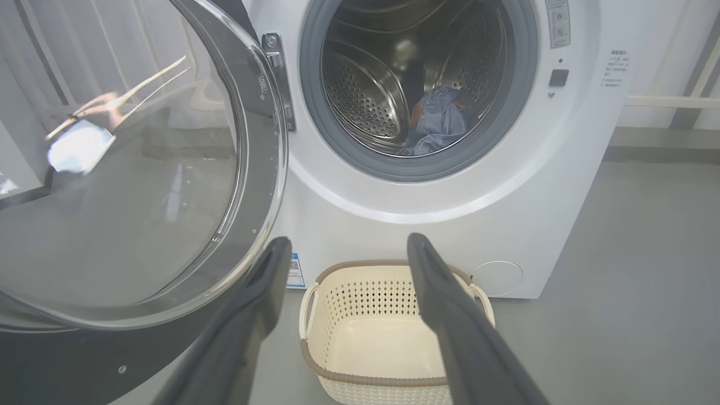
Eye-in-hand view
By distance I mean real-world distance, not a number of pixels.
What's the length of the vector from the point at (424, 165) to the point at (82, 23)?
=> Close to 419 millimeters.
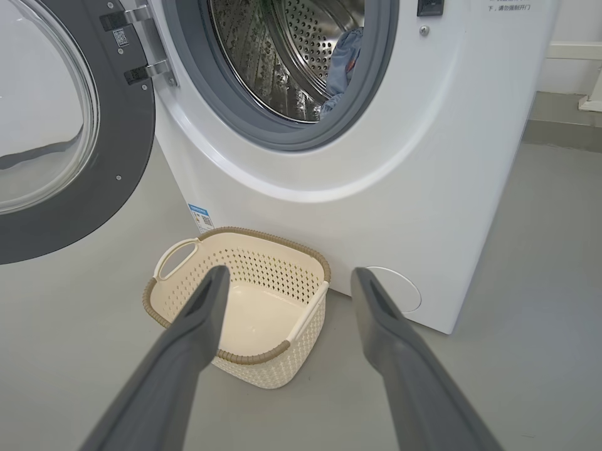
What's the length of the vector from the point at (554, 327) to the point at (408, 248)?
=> Close to 293 millimeters.
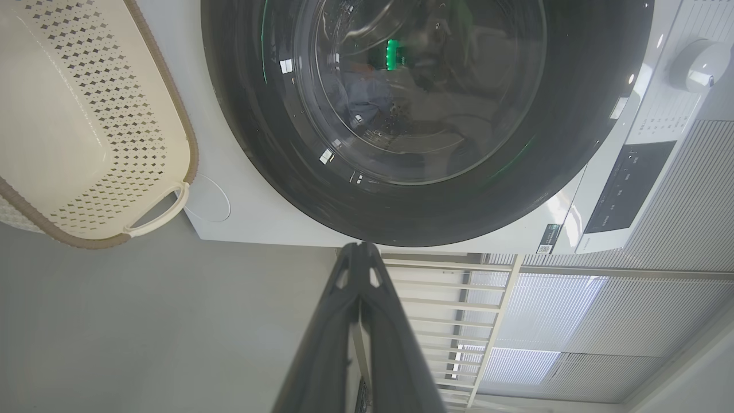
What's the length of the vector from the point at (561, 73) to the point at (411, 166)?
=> Close to 201 millimeters.
